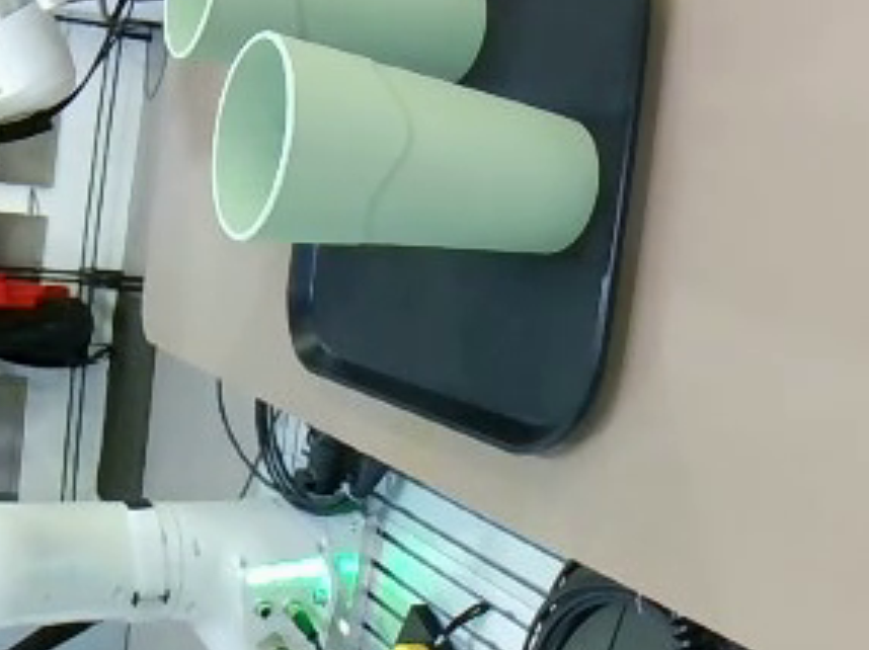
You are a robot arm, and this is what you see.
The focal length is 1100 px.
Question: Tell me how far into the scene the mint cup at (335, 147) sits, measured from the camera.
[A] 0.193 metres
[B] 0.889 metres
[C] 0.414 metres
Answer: C

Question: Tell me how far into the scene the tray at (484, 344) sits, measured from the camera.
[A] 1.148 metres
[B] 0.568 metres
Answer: B

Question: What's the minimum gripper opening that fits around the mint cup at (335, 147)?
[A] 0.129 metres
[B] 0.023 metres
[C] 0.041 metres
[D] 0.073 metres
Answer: D

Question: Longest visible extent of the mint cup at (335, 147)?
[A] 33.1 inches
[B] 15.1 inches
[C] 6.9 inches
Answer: C

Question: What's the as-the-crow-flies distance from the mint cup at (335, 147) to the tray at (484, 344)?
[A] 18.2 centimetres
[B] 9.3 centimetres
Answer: A

